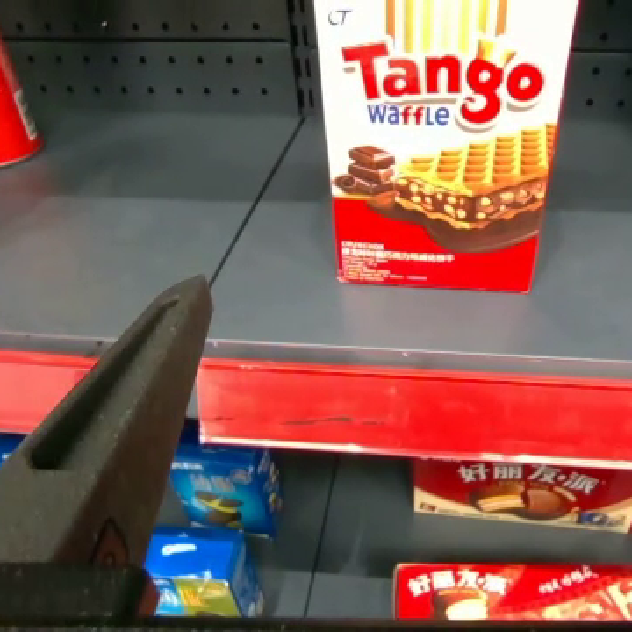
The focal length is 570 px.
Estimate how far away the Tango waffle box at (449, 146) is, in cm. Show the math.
Actual size ≈ 10.8 cm
Edges: (327, 146), (553, 146)
Size in pixels = 553 − 327 = 226 px
Distance = focal length × actual size / size in pixels = 570 × 10.8 / 226 = 27.2 cm
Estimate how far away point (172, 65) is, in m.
0.488
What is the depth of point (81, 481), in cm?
7.2
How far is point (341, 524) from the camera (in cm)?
65.5
